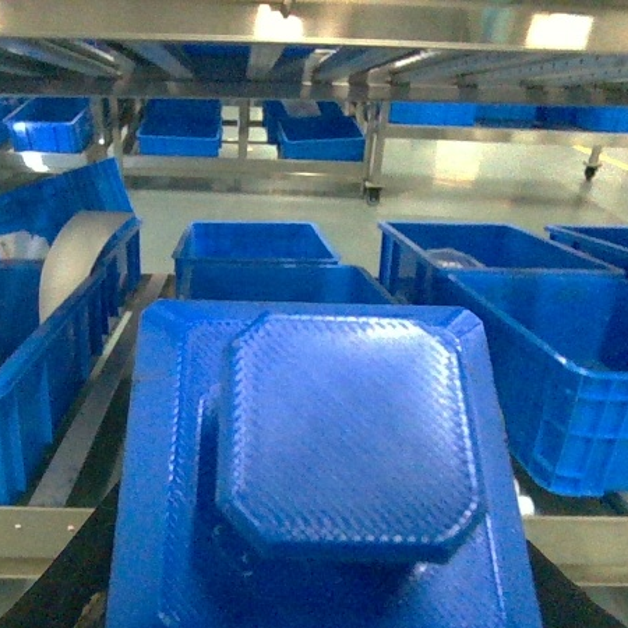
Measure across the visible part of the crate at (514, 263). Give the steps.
Real size ≈ 47.5 cm
Edge pixels: (380, 263), (603, 263)
Size in pixels = 603 - 380 = 223 px
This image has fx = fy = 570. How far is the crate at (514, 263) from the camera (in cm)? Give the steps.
Depth = focal length · real size / size in pixels = 570 · 47.5 / 223 = 121.4 cm
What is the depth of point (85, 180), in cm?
105.5
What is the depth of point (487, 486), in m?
0.063
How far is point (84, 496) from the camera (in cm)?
65.9
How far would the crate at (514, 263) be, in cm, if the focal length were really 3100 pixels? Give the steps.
Depth = focal length · real size / size in pixels = 3100 · 47.5 / 223 = 660.3 cm
